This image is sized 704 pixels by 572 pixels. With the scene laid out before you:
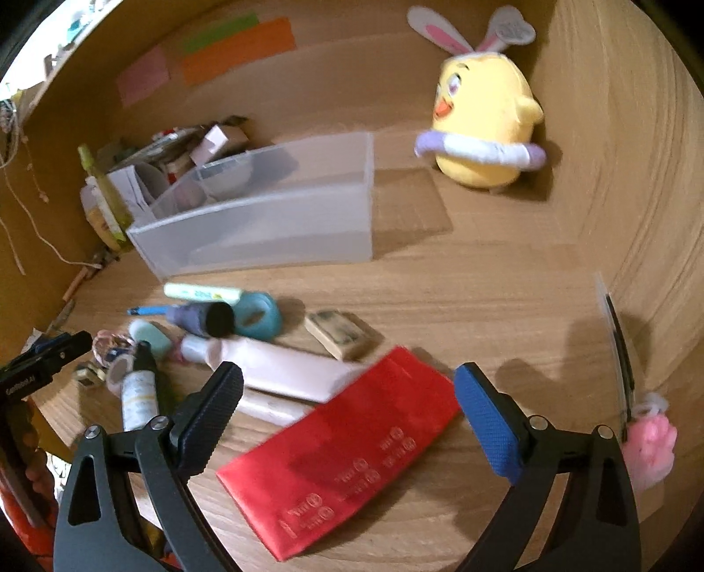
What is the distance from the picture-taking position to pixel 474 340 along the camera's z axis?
164 millimetres

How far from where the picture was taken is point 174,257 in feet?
0.814

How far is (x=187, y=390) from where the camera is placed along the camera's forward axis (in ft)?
0.554

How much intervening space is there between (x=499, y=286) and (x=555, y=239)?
0.110m

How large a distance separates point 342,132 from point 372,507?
45.4cm

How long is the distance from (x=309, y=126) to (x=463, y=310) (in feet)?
1.204

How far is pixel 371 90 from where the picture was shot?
323mm

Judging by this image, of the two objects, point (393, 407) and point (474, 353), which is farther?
point (474, 353)

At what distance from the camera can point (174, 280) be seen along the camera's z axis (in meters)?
0.270

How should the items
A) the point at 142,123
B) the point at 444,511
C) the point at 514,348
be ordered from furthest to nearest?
the point at 142,123 > the point at 514,348 > the point at 444,511

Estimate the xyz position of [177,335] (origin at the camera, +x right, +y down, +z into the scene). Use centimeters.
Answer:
(-15.3, 3.8, 21.1)

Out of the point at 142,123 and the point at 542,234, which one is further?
the point at 142,123

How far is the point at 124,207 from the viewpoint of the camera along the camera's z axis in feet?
1.103

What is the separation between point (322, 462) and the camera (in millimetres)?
107

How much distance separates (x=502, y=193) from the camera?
0.931ft

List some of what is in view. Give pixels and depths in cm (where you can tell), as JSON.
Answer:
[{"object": "chick toy", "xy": [484, 119], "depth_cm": 20.7}, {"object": "clear bin", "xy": [264, 229]}]

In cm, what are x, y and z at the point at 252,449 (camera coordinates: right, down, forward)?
(-4.5, 7.5, 10.9)

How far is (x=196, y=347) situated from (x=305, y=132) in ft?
1.208
